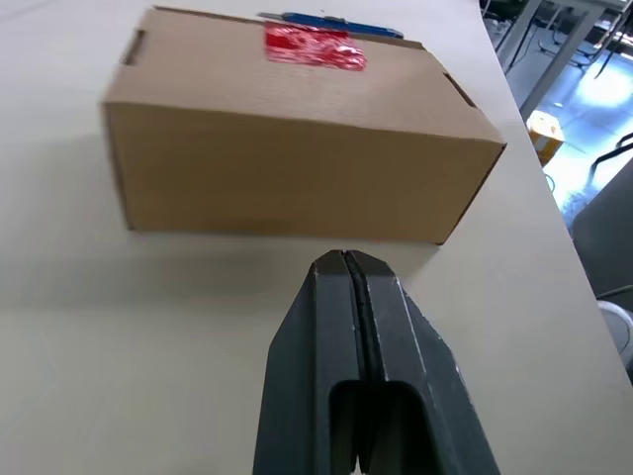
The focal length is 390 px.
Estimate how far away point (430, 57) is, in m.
0.239
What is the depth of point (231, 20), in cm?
22.6
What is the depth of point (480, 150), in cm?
17.1
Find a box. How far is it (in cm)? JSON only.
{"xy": [403, 148], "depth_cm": 16.6}
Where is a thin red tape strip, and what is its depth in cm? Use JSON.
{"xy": [291, 44], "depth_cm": 21.2}
